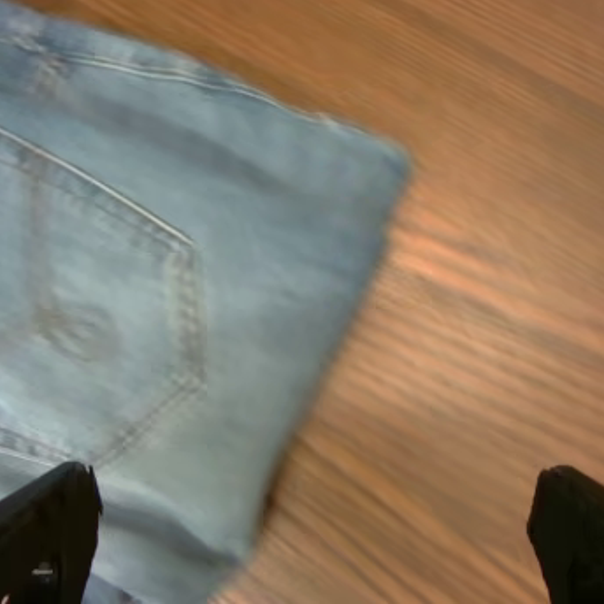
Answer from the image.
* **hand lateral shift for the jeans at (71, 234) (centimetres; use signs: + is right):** -10.6
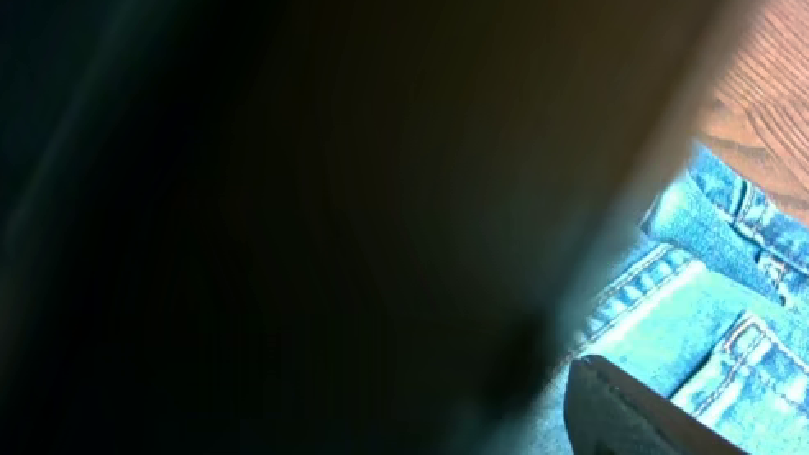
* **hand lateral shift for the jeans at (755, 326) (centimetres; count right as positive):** 11.0
